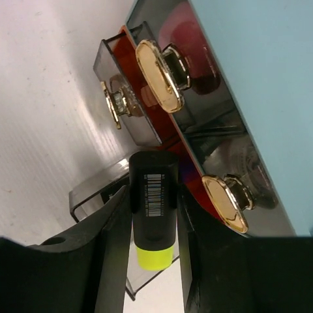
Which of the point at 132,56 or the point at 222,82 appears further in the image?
the point at 132,56

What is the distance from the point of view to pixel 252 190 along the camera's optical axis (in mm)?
141

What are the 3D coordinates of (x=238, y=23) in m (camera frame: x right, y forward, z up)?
(0.035, 0.110, 0.058)

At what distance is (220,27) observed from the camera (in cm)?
10.6

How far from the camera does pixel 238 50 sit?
0.362 feet

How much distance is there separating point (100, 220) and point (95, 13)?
8.07 inches

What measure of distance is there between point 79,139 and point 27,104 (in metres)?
0.050

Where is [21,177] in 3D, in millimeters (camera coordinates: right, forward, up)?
(-112, 215, -17)

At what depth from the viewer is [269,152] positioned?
0.118 metres

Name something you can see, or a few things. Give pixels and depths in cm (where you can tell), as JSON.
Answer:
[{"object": "small smoky-clear drawer", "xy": [125, 97]}, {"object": "highlighter", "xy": [152, 212], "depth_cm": 13.8}]

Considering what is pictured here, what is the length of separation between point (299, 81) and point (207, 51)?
0.164 ft

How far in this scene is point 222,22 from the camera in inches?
4.20

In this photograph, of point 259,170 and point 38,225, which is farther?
point 38,225

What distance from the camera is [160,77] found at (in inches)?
5.05

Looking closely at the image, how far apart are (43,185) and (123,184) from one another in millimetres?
68

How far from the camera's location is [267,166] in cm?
11.7

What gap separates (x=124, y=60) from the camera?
17.0cm
